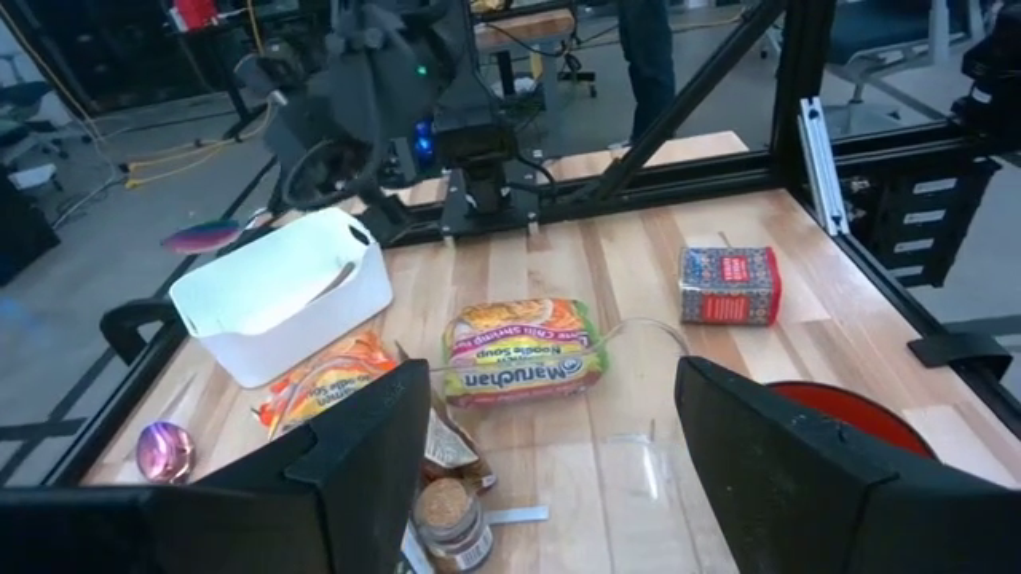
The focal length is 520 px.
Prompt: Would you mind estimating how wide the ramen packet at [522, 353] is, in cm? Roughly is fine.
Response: Something like 13 cm.

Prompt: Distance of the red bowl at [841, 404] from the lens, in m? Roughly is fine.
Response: Roughly 0.31 m.

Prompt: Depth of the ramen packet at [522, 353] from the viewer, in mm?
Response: It's 426 mm away.

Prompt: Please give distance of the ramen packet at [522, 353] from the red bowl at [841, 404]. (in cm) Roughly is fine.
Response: Approximately 22 cm.

